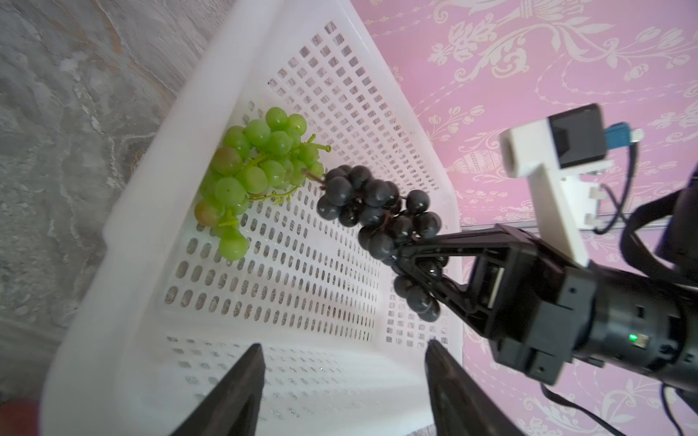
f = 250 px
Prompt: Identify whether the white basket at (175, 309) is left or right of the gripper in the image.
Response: left

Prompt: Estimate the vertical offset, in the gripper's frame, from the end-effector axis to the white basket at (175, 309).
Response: down 0.040 m

